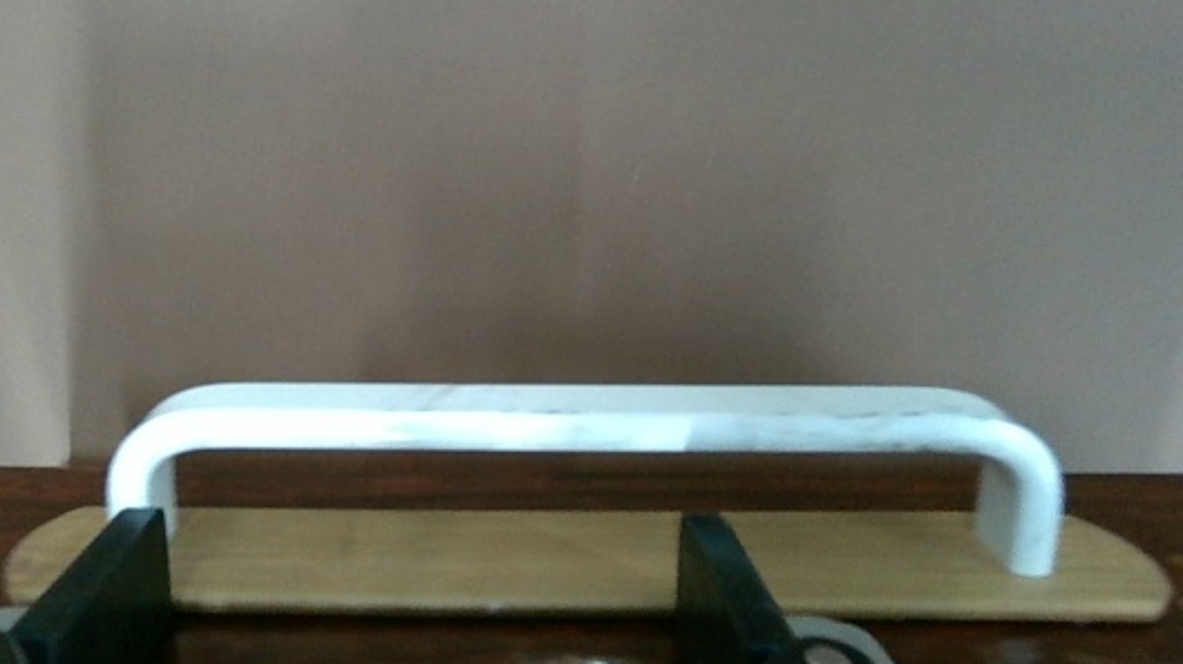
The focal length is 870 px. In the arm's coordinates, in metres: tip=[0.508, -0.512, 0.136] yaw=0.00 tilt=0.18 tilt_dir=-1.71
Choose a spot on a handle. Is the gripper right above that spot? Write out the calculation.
Handle: at (633, 419)
Spot straight below the gripper: (454, 303)
Offset right in the image ≈ 0.041 m
Offset up in the image ≈ 0.025 m (measured in the arm's xy plane; from this camera angle, the point appears below the landing spot)
Image right, in the arm's axes = (cos(yaw), sin(yaw)) = (cos(0.00), sin(0.00)) = (1.000, 0.000)
Image up, in the arm's axes = (-sin(yaw), cos(yaw)) = (0.000, 1.000)
Move = offset right · image right + offset up · image up = 0.041 · (1.000, 0.000) + 0.025 · (0.000, 1.000) = (0.041, 0.025) m
Target = tip + move = (0.508, -0.512) + (0.041, 0.025) = (0.549, -0.487) m
Length of the move = √(0.041² + 0.025²) = 0.048 m
Lined up (within 0.02 m)? 0.048 ≥ 0.02, so no
